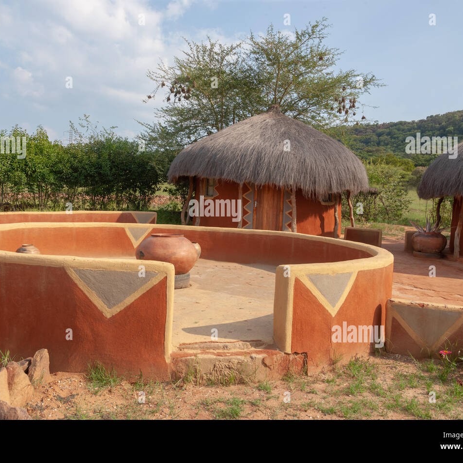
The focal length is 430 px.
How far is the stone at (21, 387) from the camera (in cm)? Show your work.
Endpoints: (15, 362), (22, 407)
Actual size ~ 30.8 cm
Size in the image = sqrt((22 - 15)**2 + (407 - 362)**2) = 46 px
Distance from the camera = focal length * actual size / size in the image = 430 * 30.8 / 46 = 287.9 cm
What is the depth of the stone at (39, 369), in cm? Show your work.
Endpoints: (37, 350), (40, 385)
Actual size ~ 25.3 cm
Size in the image = sqrt((40 - 37)**2 + (385 - 350)**2) = 35 px
Distance from the camera = focal length * actual size / size in the image = 430 * 25.3 / 35 = 310.8 cm
